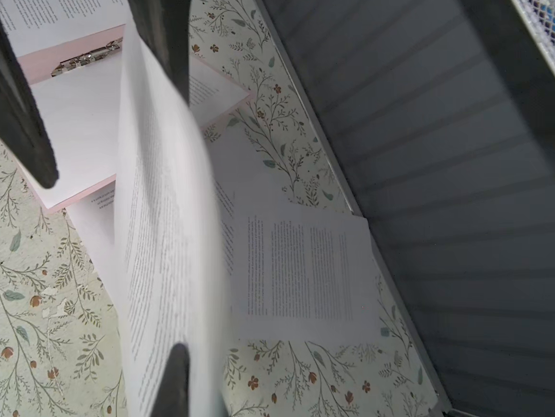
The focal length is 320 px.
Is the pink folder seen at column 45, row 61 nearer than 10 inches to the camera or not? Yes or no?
no
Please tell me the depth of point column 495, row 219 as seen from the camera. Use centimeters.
58
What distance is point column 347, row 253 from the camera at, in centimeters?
66
